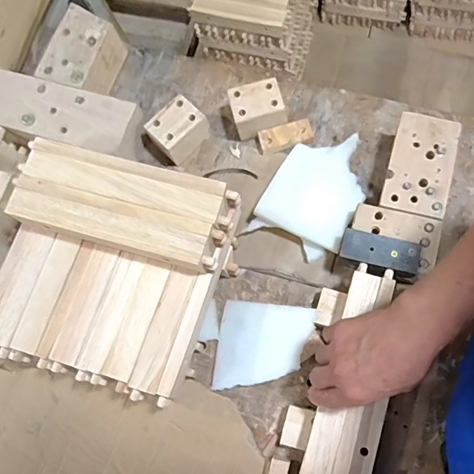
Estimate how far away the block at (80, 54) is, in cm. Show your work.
Edge pixels: (103, 19), (69, 86)
True size ≈ 11.4 cm
Size in pixels = √((103 - 69)² + (86 - 19)²) = 75 px
Focal length ≈ 450 px
Distance = focal length · true size / size in pixels = 450 · 11.4 / 75 = 68.4 cm
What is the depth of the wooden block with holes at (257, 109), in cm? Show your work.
Edge pixels: (231, 116), (283, 99)
True size ≈ 7.8 cm
Size in pixels = √((283 - 231)² + (116 - 99)²) = 55 px
Distance = focal length · true size / size in pixels = 450 · 7.8 / 55 = 63.8 cm
